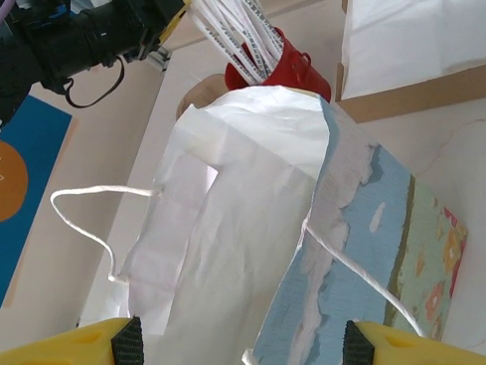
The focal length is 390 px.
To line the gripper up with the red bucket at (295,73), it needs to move 6.5 centimetres to the right.
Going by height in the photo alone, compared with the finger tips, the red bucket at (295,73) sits higher.
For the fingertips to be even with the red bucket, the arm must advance 42.6 centimetres.
